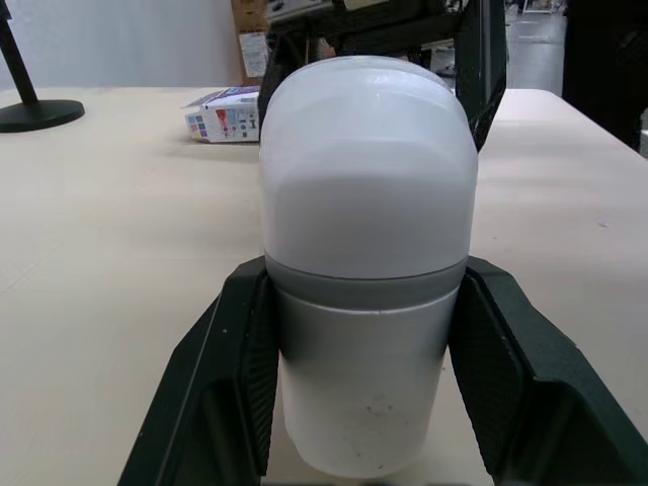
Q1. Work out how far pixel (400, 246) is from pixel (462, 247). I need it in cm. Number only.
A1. 1.5

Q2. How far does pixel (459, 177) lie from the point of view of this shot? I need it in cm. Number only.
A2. 7.0

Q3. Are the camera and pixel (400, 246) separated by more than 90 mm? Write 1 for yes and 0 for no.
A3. 0

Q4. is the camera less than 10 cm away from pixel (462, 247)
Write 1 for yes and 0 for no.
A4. 1

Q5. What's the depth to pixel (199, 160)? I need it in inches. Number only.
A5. 13.7

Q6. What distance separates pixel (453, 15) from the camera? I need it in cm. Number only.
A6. 13.2

